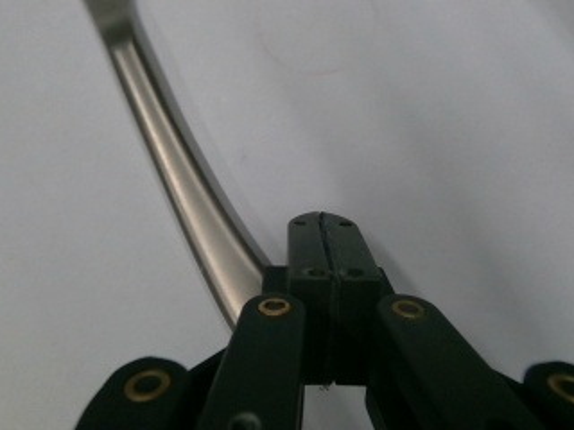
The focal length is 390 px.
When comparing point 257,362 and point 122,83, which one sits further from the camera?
point 122,83

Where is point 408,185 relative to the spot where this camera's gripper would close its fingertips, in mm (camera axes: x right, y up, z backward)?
(29, 15, -1)

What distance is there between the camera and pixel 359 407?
9.0 cm

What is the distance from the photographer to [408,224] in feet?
0.367

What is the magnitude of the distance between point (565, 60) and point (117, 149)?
0.461 ft

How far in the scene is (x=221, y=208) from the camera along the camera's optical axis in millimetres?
114

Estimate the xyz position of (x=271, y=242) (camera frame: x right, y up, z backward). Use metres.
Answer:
(-0.004, -0.007, -0.099)

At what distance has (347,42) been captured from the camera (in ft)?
0.405

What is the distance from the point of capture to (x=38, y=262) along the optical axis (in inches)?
4.41

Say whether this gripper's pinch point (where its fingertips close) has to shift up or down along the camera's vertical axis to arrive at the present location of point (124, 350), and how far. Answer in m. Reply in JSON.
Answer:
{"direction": "down", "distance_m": 0.031}

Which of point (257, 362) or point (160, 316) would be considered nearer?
point (257, 362)

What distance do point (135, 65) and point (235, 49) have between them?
0.033m

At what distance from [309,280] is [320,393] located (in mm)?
34

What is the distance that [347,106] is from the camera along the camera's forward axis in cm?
11.9

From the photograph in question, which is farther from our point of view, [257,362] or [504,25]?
[504,25]

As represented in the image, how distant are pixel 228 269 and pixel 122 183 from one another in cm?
4.7

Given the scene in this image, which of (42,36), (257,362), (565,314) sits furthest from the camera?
(42,36)

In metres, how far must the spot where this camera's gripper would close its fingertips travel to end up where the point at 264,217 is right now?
0.014

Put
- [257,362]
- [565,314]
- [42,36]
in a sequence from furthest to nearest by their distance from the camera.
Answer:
[42,36]
[565,314]
[257,362]

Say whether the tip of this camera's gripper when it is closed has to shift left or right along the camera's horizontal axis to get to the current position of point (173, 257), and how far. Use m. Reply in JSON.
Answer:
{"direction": "left", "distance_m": 0.039}

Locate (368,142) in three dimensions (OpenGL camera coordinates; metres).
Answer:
(0.024, 0.022, -0.117)

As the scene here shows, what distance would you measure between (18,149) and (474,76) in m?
0.143

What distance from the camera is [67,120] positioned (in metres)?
0.121

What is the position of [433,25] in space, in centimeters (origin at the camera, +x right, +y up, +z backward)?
(4.6, 6.0, -12.4)

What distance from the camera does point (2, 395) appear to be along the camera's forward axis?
105 millimetres

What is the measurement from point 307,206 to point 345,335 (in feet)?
0.158

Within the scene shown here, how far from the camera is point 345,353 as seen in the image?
7.4 cm
